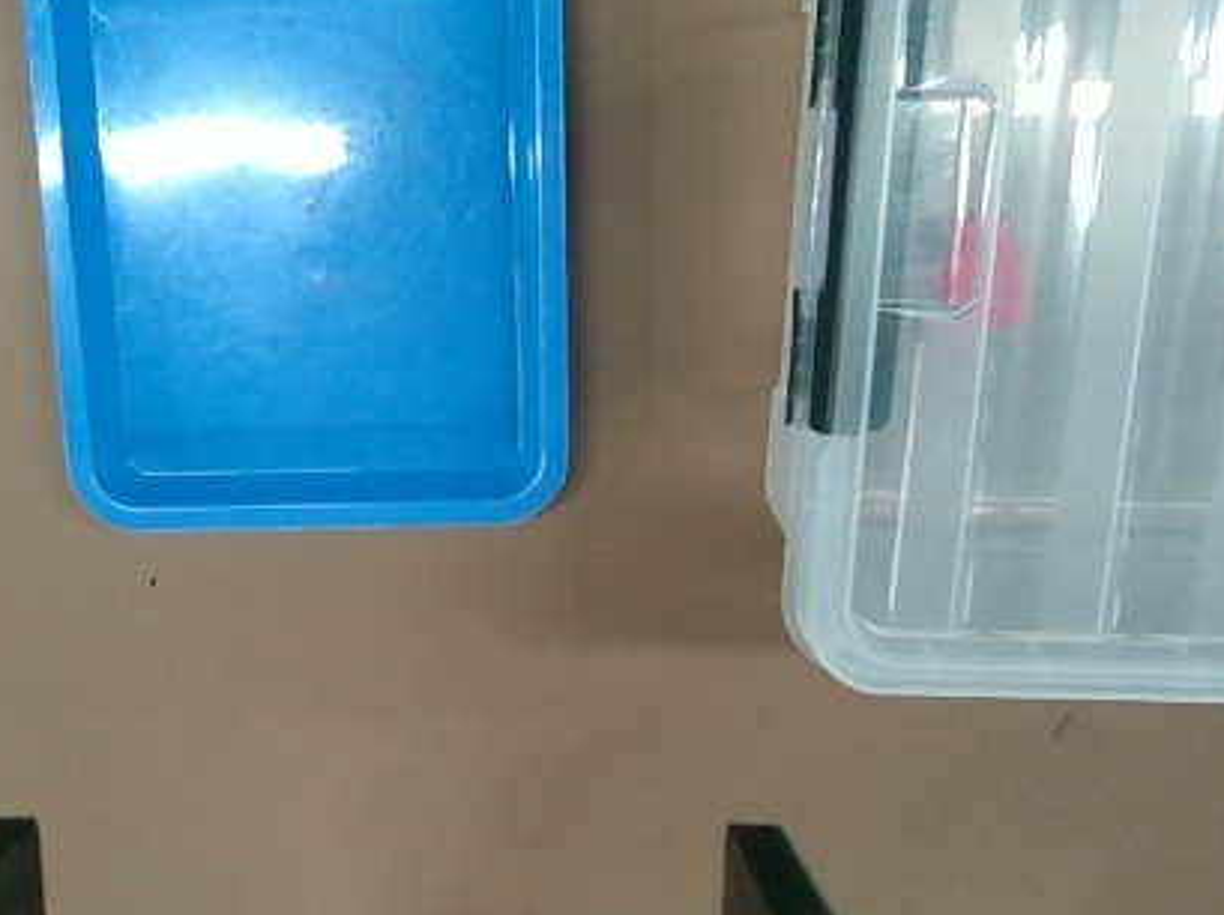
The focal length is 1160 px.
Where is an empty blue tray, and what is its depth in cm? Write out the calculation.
Pixel: (58, 204)
Opposite edges: (38, 193), (568, 183)
Apparent size = √((568 - 38)² + (193 - 183)²) = 530 px
Real size ≈ 26.6 cm
Depth = focal length · real size / apparent size = 1160 · 26.6 / 530 = 58.2 cm
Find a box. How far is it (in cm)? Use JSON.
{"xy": [1105, 638], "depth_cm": 49.2}
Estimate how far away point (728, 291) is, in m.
0.610
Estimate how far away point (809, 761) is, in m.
0.660
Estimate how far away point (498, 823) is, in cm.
67.4
